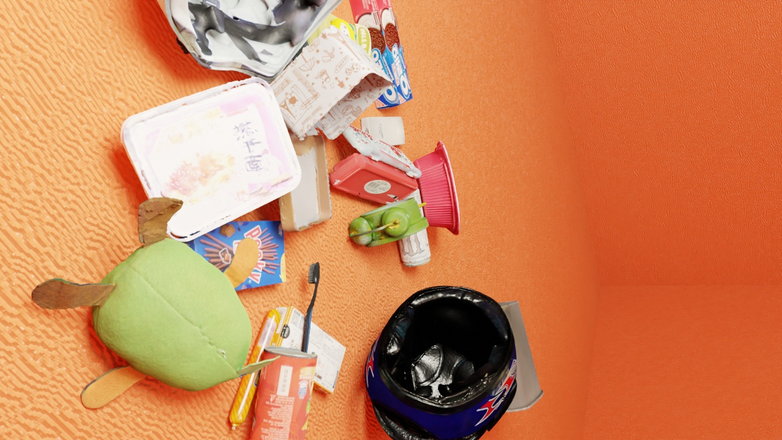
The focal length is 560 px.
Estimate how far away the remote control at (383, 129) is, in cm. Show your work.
Edges: (361, 129), (404, 129)
Physical size parallel to the image plane: about 8.0 cm
Apparent size = 404 - 361 = 43 px
Distance from the camera = focal length * physical size / apparent size = 560 * 8.0 / 43 = 104.2 cm
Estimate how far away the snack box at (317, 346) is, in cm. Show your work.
Edges: (275, 308), (342, 363)
Physical size parallel to the image plane: about 12.5 cm
Apparent size = sqrt((342 - 275)^2 + (363 - 308)^2) = 87 px
Distance from the camera = focal length * physical size / apparent size = 560 * 12.5 / 87 = 80.5 cm
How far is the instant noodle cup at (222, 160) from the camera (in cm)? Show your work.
Edges: (141, 183), (283, 119)
Physical size parallel to the image plane: about 17.2 cm
Apparent size = sqrt((283 - 141)^2 + (183 - 119)^2) = 156 px
Distance from the camera = focal length * physical size / apparent size = 560 * 17.2 / 156 = 61.7 cm
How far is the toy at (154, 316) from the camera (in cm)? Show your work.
Edges: (47, 308), (251, 238)
Physical size parallel to the image plane: about 21.9 cm
Apparent size = sqrt((251 - 47)^2 + (308 - 238)^2) = 216 px
Distance from the camera = focal length * physical size / apparent size = 560 * 21.9 / 216 = 56.8 cm
